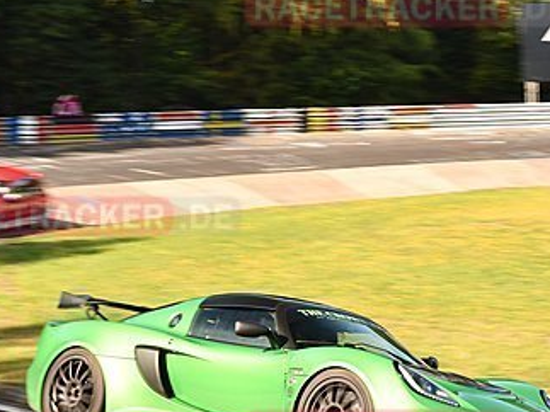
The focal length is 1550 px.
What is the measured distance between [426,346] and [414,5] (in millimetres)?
46002

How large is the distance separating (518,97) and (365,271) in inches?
1594

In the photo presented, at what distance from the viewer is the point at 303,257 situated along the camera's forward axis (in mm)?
27189

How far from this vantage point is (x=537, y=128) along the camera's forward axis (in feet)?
167

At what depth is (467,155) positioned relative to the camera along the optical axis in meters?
43.5

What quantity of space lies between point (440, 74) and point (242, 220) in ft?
106

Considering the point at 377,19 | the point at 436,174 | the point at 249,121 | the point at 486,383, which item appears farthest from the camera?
the point at 377,19

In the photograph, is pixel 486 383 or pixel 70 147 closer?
pixel 486 383

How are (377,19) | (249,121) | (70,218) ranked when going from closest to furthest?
(70,218)
(249,121)
(377,19)

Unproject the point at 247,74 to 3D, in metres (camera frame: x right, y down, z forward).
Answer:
(-1.07, -5.29, 62.68)

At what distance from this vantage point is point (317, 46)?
62.1 m

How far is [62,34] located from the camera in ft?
189

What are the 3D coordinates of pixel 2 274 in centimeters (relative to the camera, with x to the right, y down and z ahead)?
(-450, 115, 2619)

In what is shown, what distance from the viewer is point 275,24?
6139cm

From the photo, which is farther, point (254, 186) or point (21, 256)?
point (254, 186)

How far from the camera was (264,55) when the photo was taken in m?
62.2

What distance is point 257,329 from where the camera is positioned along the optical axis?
11.6 m

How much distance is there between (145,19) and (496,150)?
2059cm

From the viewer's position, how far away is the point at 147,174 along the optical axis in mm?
39872

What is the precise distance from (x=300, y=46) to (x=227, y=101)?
3661mm

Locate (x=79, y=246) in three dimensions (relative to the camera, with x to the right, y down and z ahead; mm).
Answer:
(-3674, 761, 29626)

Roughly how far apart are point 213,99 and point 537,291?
40.3 m
